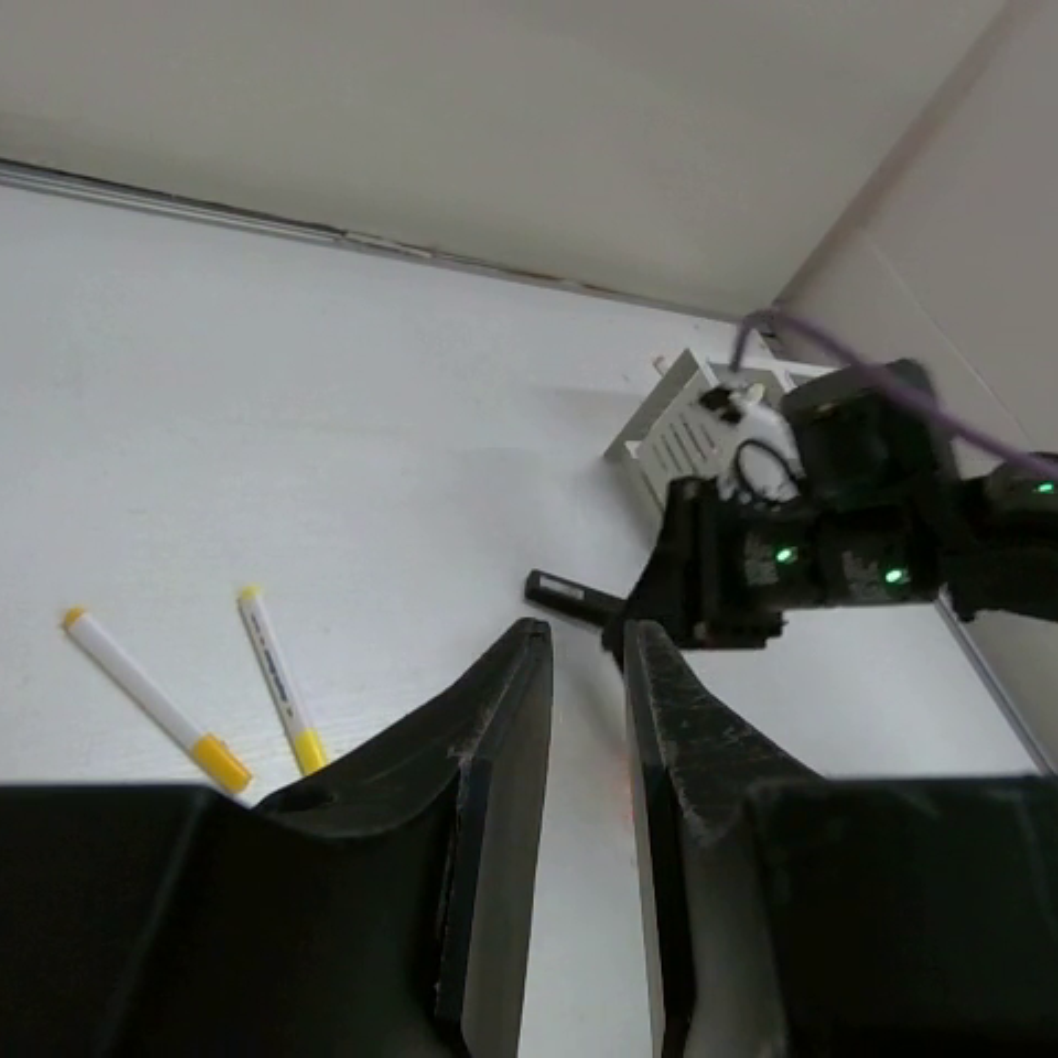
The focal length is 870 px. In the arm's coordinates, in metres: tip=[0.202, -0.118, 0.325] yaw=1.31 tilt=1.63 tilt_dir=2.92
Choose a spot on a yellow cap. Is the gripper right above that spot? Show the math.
Yellow cap: pixel (219, 761)
Spot straight below the gripper: (222, 1043)
Error right in the picture ≈ -0.038 m
Error up in the picture ≈ 0.116 m
Picture right, in the arm's axes = (cos(yaw), sin(yaw)) = (cos(1.31), sin(1.31)) = (0.258, 0.966)
Picture up, in the arm's axes = (-sin(yaw), cos(yaw)) = (-0.966, 0.258)
Move = error right × picture right + error up × picture up = -0.038 × (0.258, 0.966) + 0.116 × (-0.966, 0.258) = (-0.122, -0.007) m
Target = tip + move = (0.202, -0.118) + (-0.122, -0.007) = (0.080, -0.125) m
Length of the move = √((-0.122)² + (-0.007)²) = 0.122 m
Lined up (within 0.02 m)? 0.122 ≥ 0.02, so no
